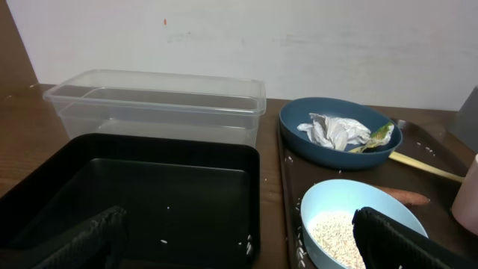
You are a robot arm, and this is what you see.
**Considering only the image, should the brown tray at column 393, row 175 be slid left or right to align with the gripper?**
Left

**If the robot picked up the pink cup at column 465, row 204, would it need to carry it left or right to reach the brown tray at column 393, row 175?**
Left

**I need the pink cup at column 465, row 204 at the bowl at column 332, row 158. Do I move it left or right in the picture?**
Left

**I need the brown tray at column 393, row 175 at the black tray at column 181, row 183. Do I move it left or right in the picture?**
Left

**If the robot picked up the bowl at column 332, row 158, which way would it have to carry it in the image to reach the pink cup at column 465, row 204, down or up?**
Down

